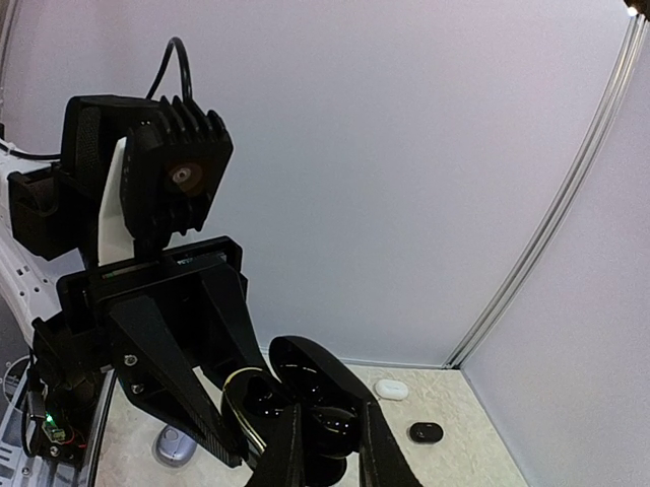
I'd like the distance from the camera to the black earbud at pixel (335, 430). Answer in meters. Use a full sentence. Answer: As far as I can tell, the black earbud at pixel (335, 430) is 0.089 meters from the camera.
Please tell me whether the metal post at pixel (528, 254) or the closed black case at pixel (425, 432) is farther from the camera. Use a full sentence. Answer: Of the metal post at pixel (528, 254) and the closed black case at pixel (425, 432), the one with the larger depth is the metal post.
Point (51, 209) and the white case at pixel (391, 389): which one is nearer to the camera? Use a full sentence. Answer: Point (51, 209) and the white case at pixel (391, 389) differ in depth, and the closer of them is point (51, 209).
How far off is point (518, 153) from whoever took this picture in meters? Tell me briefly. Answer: Looking through the camera, point (518, 153) is about 0.559 meters away.
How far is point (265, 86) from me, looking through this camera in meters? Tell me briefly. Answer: The scene depth at point (265, 86) is 0.427 meters.
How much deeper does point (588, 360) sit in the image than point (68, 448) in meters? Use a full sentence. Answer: Point (588, 360) sits deeper in the scene than point (68, 448), by 0.209 meters.
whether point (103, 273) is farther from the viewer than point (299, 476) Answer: yes
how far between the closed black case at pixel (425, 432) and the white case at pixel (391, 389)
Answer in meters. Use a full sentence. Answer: The white case at pixel (391, 389) lies at a distance from the closed black case at pixel (425, 432) of about 0.107 meters.
